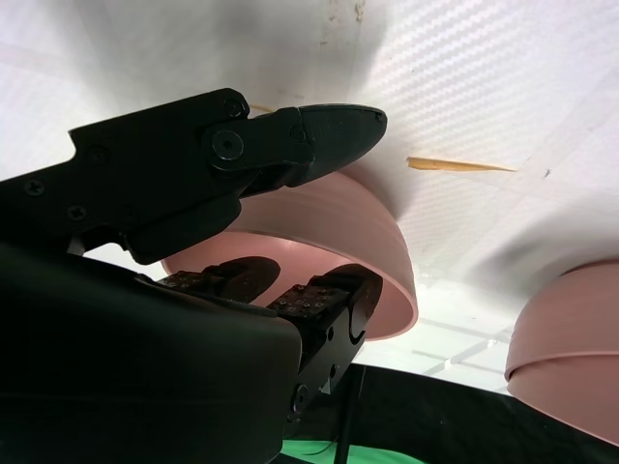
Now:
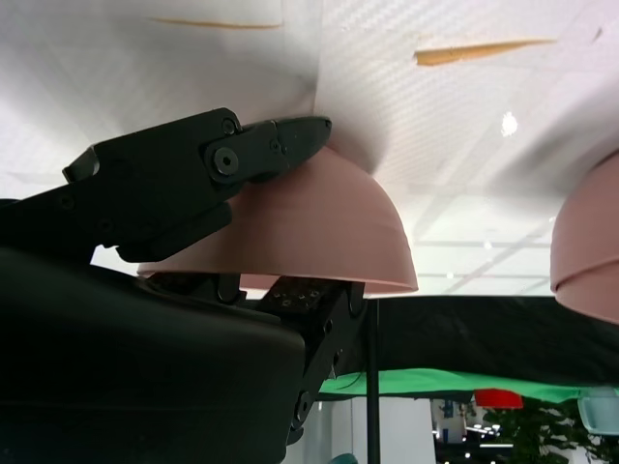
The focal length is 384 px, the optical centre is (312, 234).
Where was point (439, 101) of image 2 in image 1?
[425, 197]
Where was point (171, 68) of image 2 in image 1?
hidden
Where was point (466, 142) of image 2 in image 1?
[447, 233]
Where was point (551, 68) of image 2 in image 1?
[514, 189]
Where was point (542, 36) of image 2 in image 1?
[505, 165]
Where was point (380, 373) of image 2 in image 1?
[351, 447]
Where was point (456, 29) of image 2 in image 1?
[439, 148]
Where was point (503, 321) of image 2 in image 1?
[485, 421]
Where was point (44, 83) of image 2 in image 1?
hidden
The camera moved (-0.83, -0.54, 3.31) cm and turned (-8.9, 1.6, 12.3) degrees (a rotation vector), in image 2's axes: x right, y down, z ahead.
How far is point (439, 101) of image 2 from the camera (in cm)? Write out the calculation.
Same point in image 1: (425, 197)
Lens distortion: small
With the camera's turn undone = (425, 197) rotated by (8.9, -1.6, -12.3) degrees = (400, 113)
Parallax in x = 400 - 439 = -39 px
Pixels from centre = 400 - 312 = 88 px
Depth = (focal length · move right - pixels from centre · move ahead) / parallax = (384 · (-0.83) - 88 · 3.31) / (-39) = (-318.72 - 291.28) / (-39) = -610 / (-39) = 15.6 cm
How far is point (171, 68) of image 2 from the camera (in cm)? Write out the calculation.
Same point in image 1: hidden, so can't triangulate
Estimated depth ≈ 13.3 cm
